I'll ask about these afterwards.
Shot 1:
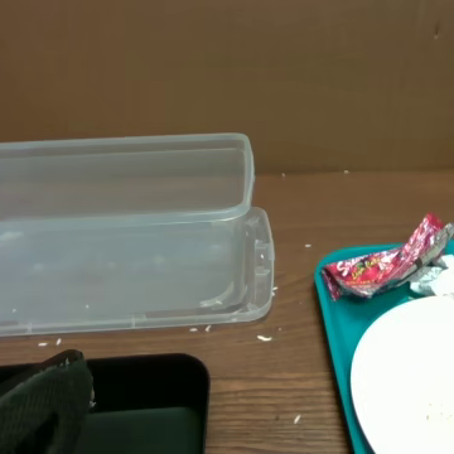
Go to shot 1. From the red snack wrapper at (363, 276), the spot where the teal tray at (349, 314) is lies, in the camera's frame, 0.015 m left, 0.030 m down and 0.017 m back.
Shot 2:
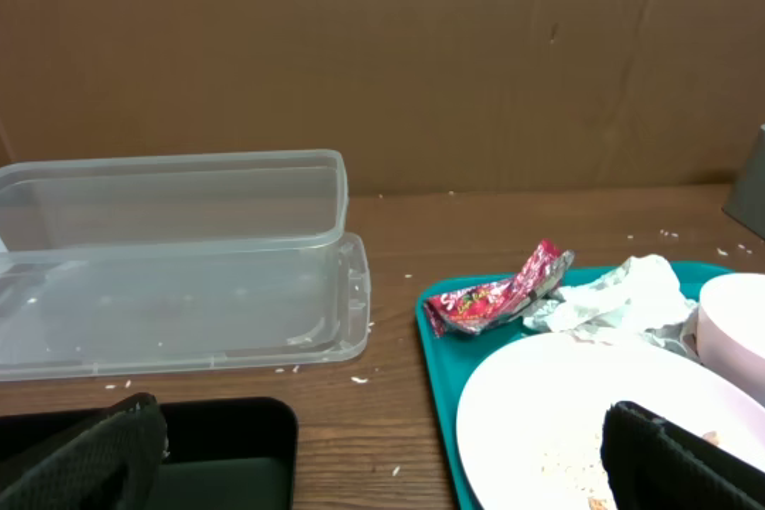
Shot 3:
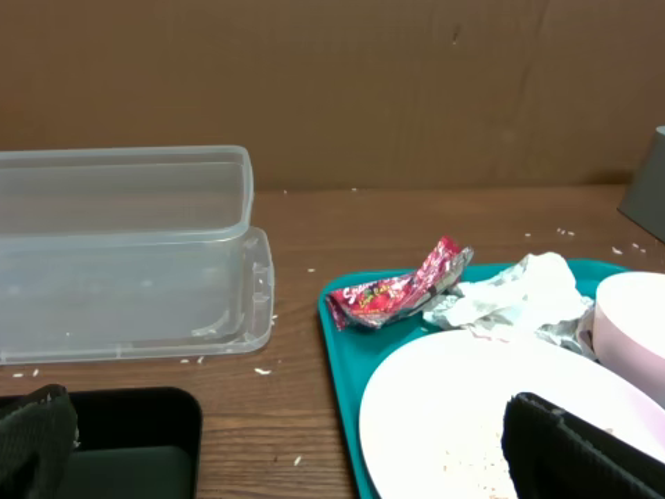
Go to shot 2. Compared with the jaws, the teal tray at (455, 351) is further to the right in the image.
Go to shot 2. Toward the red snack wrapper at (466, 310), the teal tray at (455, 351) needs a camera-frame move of 0.011 m right, 0.029 m up and 0.016 m forward.
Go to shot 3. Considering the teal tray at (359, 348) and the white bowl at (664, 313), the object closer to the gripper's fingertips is the teal tray.
